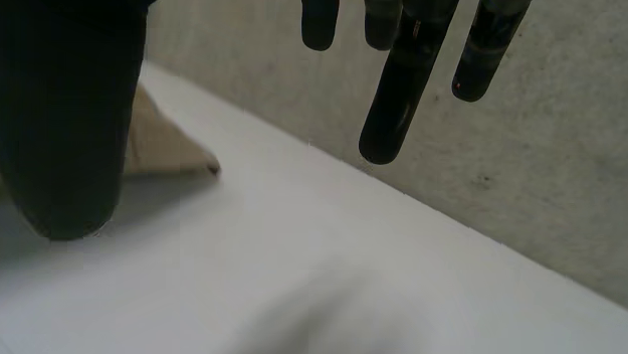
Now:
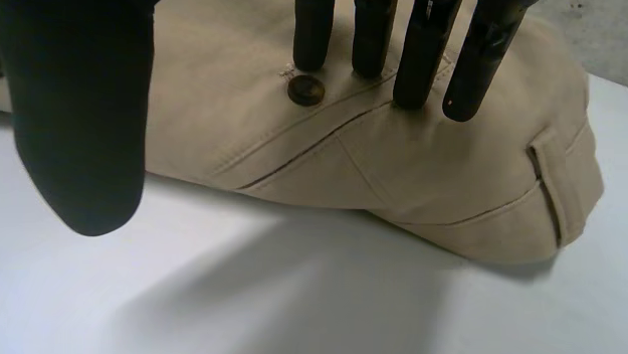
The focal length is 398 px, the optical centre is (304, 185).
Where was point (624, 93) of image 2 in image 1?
[531, 268]
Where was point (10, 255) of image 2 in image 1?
out of view
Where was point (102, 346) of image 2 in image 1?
out of view
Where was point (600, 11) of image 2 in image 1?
[504, 186]
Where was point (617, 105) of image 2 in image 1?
[524, 285]
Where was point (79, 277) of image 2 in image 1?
out of view
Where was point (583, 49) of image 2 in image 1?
[491, 218]
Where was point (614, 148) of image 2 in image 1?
[521, 348]
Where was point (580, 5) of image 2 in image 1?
[486, 177]
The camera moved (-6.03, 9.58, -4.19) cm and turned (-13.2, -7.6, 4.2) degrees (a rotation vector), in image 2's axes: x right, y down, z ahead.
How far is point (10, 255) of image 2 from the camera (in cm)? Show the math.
Same point in image 1: out of view, so can't triangulate
Depth by eye ≈ 23.3 cm
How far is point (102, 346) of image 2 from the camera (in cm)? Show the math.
Same point in image 1: out of view, so can't triangulate
Depth by eye ≈ 20.8 cm
